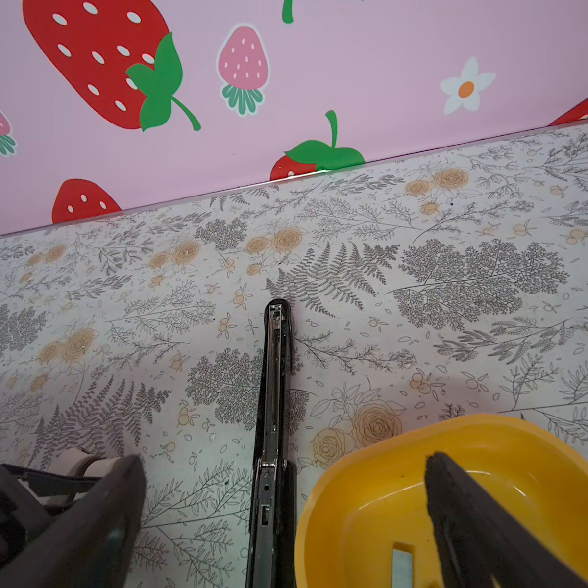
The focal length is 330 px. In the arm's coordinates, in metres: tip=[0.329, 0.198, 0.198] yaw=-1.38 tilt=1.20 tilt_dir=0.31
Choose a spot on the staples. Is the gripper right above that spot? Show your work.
Staples: at (403, 565)
Spot straight below the gripper: (355, 542)
Gap right in the image ≈ 0.029 m
Gap up in the image ≈ -0.012 m
Image right, in the arm's axes = (cos(yaw), sin(yaw)) = (cos(-1.38), sin(-1.38)) = (0.190, -0.982)
Image up, in the arm's axes = (-sin(yaw), cos(yaw)) = (0.982, 0.190)
Move = gap right × image right + gap up × image up = 0.029 × (0.190, -0.982) + (-0.012) × (0.982, 0.190) = (-0.006, -0.031) m
New position = tip + move = (0.329, 0.198) + (-0.006, -0.031) = (0.323, 0.167) m
Length of the move = √((-0.006)² + (-0.031)²) = 0.032 m
Lined up (within 0.02 m)? 0.032 ≥ 0.02, so no
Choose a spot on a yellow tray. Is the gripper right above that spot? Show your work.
Yellow tray: at (330, 499)
Spot straight below the gripper: (355, 542)
Gap right in the image ≈ -0.008 m
Gap up in the image ≈ 0.018 m
Image right, in the arm's axes = (cos(yaw), sin(yaw)) = (cos(-1.38), sin(-1.38)) = (0.190, -0.982)
Image up, in the arm's axes = (-sin(yaw), cos(yaw)) = (0.982, 0.190)
Move = gap right × image right + gap up × image up = -0.008 × (0.190, -0.982) + 0.018 × (0.982, 0.190) = (0.016, 0.011) m
New position = tip + move = (0.329, 0.198) + (0.016, 0.011) = (0.345, 0.209) m
Length of the move = √(0.016² + 0.011²) = 0.019 m
Lined up (within 0.02 m)? 0.019 < 0.02, so yes
